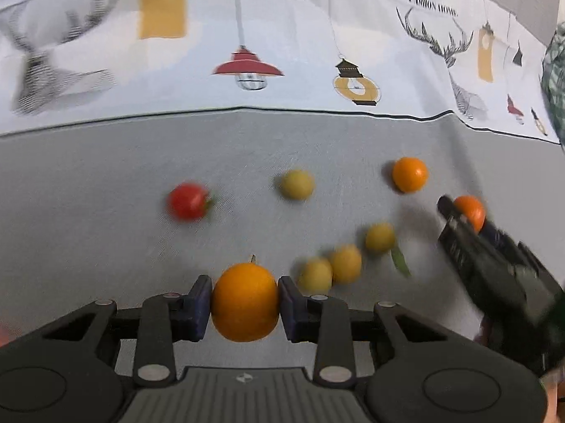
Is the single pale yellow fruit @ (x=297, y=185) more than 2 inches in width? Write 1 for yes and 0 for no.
0
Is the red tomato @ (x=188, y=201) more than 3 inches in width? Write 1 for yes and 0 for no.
0
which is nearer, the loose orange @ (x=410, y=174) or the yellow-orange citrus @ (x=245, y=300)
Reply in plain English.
Comparing how far the loose orange @ (x=410, y=174) and the yellow-orange citrus @ (x=245, y=300) are from the camera, the nearer is the yellow-orange citrus.
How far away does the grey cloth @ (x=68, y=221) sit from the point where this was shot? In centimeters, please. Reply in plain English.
In camera coordinates, the grey cloth @ (x=68, y=221) has a depth of 22.5 centimeters.
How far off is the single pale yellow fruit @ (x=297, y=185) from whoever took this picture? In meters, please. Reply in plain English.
The z-distance from the camera to the single pale yellow fruit @ (x=297, y=185) is 0.258 meters.
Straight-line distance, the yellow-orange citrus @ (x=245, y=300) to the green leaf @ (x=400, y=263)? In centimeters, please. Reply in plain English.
The estimated distance from the green leaf @ (x=400, y=263) to the yellow-orange citrus @ (x=245, y=300) is 19.6 centimeters.
